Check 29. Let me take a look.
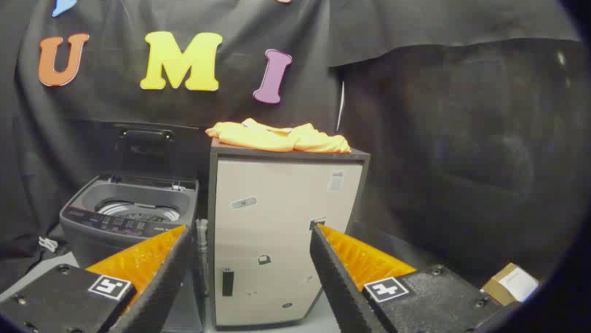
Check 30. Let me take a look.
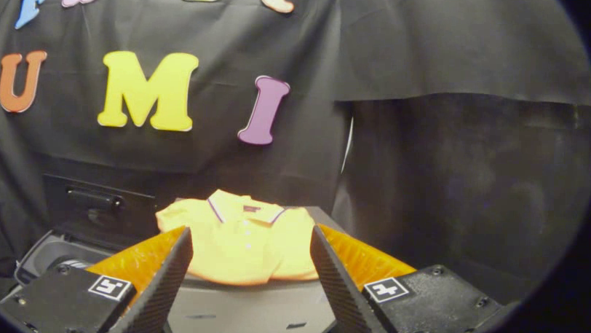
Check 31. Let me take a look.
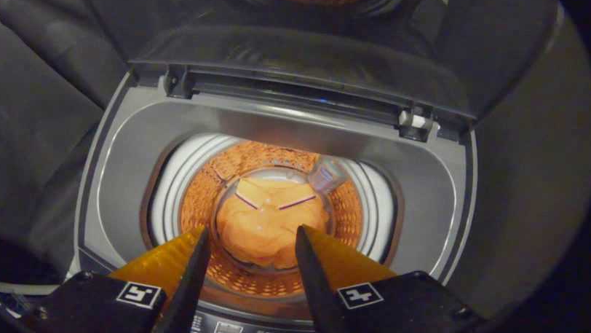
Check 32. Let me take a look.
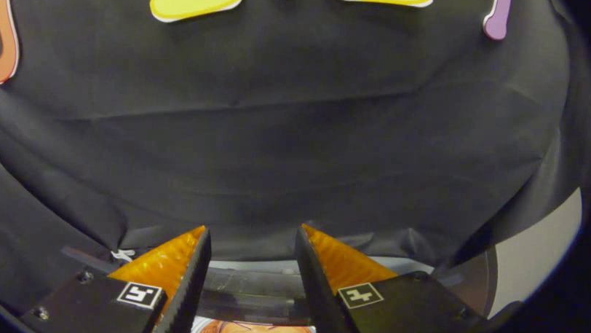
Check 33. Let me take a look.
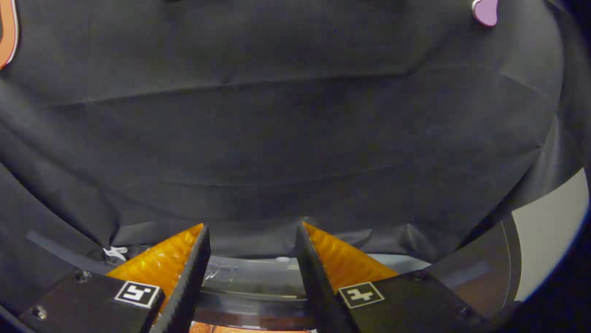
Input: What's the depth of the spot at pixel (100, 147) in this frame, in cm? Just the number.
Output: 40.3
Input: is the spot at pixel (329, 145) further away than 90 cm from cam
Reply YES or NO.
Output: NO.
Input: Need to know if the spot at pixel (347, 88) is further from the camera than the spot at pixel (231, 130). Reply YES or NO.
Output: NO.
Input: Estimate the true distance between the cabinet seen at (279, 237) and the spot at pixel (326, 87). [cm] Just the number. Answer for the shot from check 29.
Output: 90.2
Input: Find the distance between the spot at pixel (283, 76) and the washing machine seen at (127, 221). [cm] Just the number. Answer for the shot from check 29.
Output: 96.8
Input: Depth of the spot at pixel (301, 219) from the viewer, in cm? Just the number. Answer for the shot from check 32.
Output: 72.6
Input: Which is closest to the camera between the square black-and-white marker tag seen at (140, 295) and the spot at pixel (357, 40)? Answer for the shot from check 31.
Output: square black-and-white marker tag seen at (140, 295)
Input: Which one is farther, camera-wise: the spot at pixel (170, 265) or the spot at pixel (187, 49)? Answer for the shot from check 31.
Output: spot at pixel (187, 49)
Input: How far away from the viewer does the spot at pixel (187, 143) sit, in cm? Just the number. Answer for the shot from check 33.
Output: 42.5
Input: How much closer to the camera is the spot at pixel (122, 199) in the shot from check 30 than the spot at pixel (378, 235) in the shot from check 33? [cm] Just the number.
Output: 43.3
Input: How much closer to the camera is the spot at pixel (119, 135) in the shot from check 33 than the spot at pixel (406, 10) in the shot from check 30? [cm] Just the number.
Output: 16.8
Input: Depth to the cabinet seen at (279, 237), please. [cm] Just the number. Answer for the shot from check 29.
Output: 59.2
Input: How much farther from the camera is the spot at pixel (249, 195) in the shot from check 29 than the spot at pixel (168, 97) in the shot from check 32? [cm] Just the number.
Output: 21.2
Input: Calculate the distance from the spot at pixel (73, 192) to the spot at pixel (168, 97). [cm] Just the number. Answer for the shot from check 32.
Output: 66.1
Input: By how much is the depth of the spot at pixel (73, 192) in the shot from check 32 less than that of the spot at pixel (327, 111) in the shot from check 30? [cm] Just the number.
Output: 38.4
